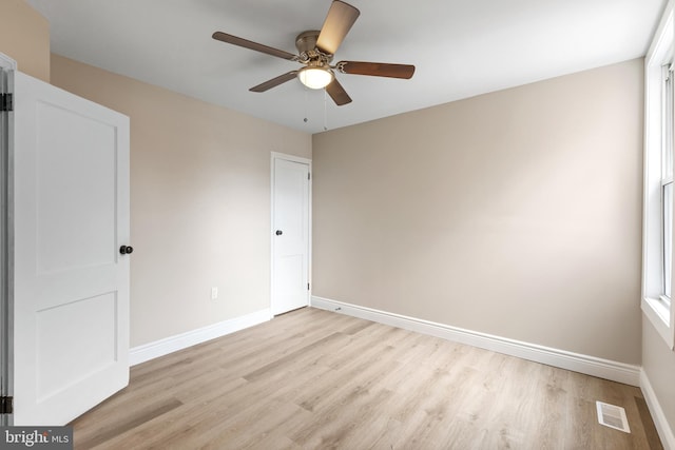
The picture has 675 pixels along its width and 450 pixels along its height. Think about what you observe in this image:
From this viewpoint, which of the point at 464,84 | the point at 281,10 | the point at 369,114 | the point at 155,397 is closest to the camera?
the point at 281,10

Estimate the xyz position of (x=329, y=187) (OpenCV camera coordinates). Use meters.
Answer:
(-0.11, -0.53, 4.23)

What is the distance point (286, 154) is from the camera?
4.04 m

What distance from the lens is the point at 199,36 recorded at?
80.8 inches

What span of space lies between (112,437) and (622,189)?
12.7 feet

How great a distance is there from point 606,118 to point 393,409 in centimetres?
274

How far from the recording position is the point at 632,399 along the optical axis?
2137 mm

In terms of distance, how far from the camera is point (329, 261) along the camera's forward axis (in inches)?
167

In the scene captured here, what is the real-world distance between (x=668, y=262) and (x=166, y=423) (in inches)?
136

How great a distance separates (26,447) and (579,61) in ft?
14.1

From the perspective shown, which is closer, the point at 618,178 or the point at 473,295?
the point at 618,178

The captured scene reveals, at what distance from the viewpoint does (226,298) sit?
3387 millimetres

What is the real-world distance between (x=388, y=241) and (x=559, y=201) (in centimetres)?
171

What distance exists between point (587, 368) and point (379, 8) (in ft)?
10.2

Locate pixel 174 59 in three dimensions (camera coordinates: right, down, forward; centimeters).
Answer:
(-126, -128, 235)

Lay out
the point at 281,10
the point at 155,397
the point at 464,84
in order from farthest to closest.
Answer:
the point at 464,84, the point at 155,397, the point at 281,10

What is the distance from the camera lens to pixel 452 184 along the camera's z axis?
317cm

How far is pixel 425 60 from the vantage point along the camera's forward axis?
2350 mm

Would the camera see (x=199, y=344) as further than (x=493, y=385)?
Yes

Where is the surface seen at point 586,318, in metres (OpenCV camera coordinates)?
(2.04, 0.77, 2.49)

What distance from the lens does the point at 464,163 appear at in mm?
3092

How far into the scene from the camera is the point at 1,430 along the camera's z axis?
5.15 ft
